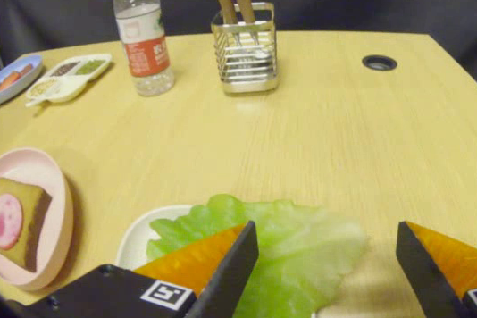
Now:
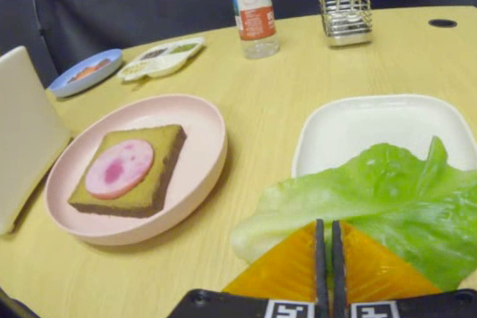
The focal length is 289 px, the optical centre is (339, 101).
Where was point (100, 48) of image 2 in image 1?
[33, 46]
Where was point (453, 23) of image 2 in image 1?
[391, 63]
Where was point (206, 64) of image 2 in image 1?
[101, 95]
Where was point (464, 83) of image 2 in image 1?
[359, 175]
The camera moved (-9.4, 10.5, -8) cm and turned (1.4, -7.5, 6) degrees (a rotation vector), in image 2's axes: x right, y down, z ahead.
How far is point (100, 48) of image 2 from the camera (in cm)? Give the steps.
Same point in image 1: (33, 46)
Lens distortion: too large to triangulate
Depth ≈ 70.0 cm
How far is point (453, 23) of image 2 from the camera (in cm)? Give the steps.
Same point in image 1: (391, 63)
Lens distortion: too large to triangulate
Depth ≈ 53.9 cm
